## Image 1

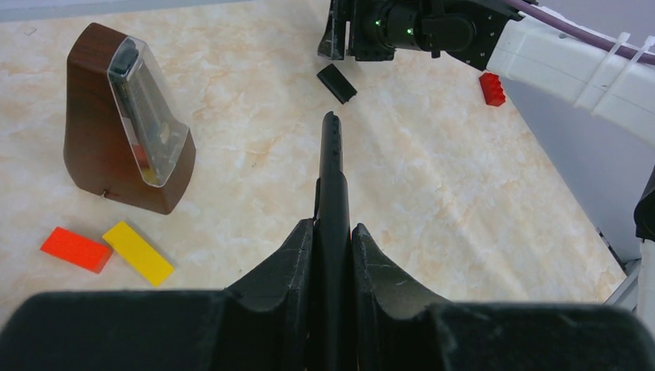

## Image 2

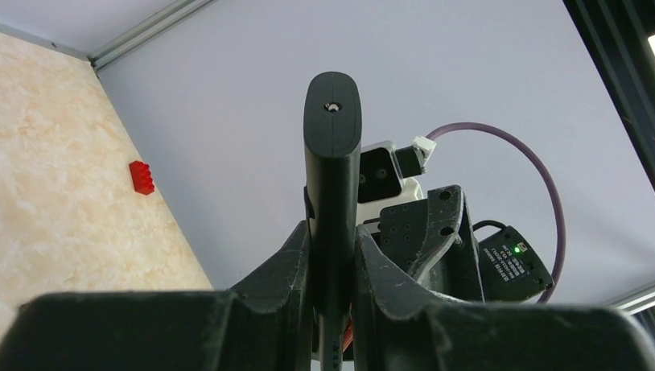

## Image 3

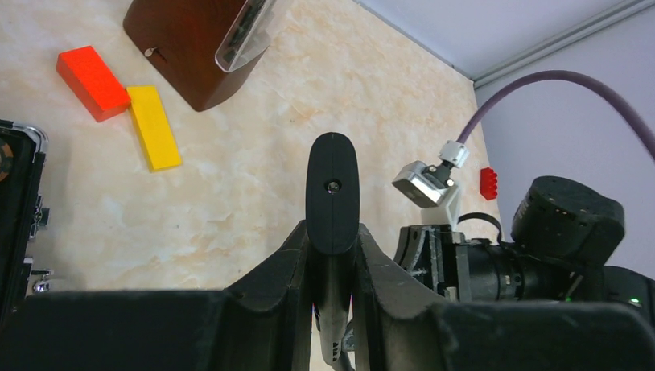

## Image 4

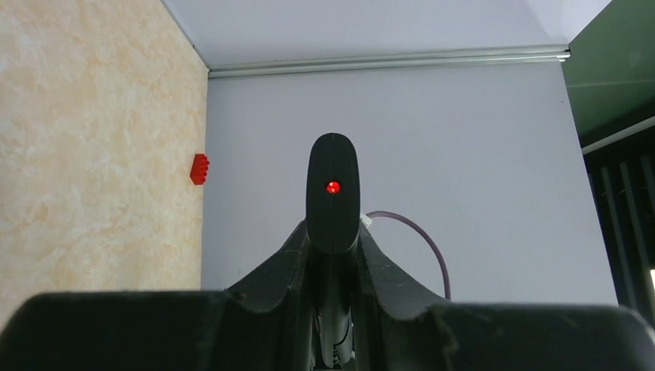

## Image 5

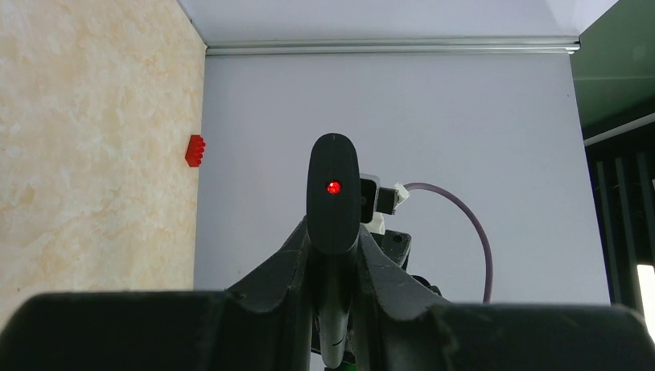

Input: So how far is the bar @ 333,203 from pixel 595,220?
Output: About 964 millimeters.
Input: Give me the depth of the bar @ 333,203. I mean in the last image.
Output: About 96 millimeters.
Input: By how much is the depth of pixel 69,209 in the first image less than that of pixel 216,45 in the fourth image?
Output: 479 millimeters.
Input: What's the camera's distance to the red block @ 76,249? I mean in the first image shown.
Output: About 331 millimeters.
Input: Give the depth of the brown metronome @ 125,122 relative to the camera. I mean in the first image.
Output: About 264 millimeters.
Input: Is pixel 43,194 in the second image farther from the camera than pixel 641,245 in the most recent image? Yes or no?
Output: No.
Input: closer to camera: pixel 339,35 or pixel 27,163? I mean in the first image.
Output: Pixel 27,163.
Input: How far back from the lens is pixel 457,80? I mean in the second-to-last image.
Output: About 913 millimeters.
